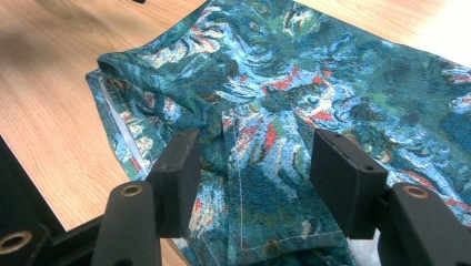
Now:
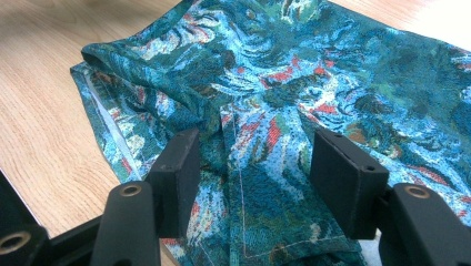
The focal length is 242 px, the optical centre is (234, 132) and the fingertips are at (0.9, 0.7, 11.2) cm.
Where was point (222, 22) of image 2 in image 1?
[227, 34]
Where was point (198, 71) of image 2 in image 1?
[203, 79]
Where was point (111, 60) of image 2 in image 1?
[124, 68]
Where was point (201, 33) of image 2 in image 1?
[207, 44]
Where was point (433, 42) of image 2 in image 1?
[426, 55]
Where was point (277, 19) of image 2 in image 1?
[279, 31]
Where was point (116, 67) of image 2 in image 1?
[128, 75]
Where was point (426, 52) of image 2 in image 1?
[418, 64]
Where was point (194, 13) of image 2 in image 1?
[201, 25]
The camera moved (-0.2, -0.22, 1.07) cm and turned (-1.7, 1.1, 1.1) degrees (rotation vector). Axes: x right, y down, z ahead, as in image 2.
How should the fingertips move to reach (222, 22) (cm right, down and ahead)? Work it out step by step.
Same point in image 1: (227, 34)
Lens distortion: small
Without the rotation = (227, 34) rotated by (1.7, -1.1, -1.1) degrees = (220, 26)
Shift in y = 26 − 22 = 4 px, too small to triangulate
Estimated depth ≈ 18.4 cm
Right of the camera = (x − centre x) × depth / focal length = (222 − 234) × 18.4 / 242 = -0.9 cm
Down from the camera = (y − centre y) × depth / focal length = (22 − 132) × 18.4 / 242 = -8.4 cm
Offset = (right, down, depth) − fingertips = (-0.9, -8.4, 18.4) − (0.9, 0.7, 11.2) = (-1.8, -9.1, 7.2) cm
Would closing now pinch that exact spot? no
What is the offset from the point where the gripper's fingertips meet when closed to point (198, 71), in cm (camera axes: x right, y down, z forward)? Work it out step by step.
Same point in image 1: (203, 79)
Lens distortion: small
Without the rotation = (203, 79) rotated by (1.7, -1.1, -1.1) degrees = (197, 72)
Shift in x = 197 − 198 = -1 px, too small to triangulate
Estimated depth ≈ 16.6 cm
Right of the camera = (x − centre x) × depth / focal length = (198 − 234) × 16.6 / 242 = -2.5 cm
Down from the camera = (y − centre y) × depth / focal length = (71 − 132) × 16.6 / 242 = -4.2 cm
Offset = (right, down, depth) − fingertips = (-2.5, -4.2, 16.6) − (0.9, 0.7, 11.2) = (-3.4, -4.9, 5.4) cm
Would closing now pinch that exact spot? no
